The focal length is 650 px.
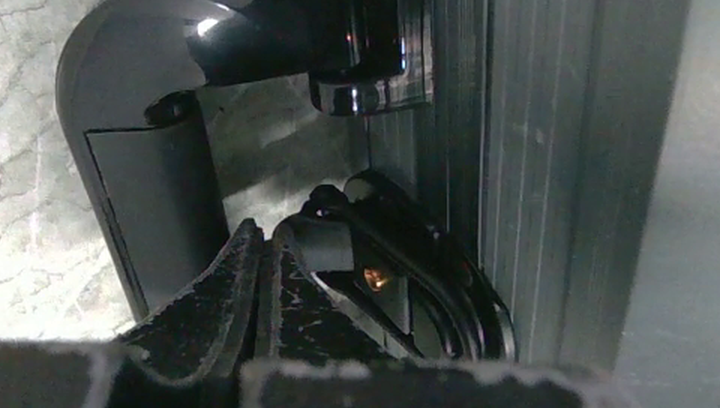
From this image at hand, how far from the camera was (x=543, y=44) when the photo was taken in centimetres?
8.9

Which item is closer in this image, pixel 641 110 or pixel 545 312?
pixel 641 110

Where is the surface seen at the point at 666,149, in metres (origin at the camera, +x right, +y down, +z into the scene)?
(0.036, -0.007, 0.079)

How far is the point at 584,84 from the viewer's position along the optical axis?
0.085 metres

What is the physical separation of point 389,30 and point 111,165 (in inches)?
2.31

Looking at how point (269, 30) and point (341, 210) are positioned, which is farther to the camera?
point (341, 210)

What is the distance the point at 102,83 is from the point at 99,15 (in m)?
0.012

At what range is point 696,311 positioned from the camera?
93mm

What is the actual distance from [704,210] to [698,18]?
0.083 feet

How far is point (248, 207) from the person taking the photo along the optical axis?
0.533ft

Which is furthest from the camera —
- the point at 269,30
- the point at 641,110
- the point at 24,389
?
the point at 269,30

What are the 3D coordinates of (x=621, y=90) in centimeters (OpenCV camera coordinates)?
(3.1, -1.4, 8.0)

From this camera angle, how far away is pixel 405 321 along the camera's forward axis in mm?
140

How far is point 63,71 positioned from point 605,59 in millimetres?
90

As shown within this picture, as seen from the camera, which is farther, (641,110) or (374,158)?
(374,158)

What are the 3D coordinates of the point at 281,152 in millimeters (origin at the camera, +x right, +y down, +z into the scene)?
(-20, -13, 160)

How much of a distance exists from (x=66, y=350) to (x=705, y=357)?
0.301 feet

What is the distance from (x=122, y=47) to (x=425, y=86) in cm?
5.3

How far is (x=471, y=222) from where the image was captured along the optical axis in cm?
12.0

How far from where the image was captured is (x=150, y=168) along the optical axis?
4.82 inches

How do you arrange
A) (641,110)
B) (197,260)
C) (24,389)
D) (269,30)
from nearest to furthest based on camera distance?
(24,389) → (641,110) → (269,30) → (197,260)

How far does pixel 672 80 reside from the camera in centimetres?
7.4

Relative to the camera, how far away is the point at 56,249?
0.142 meters
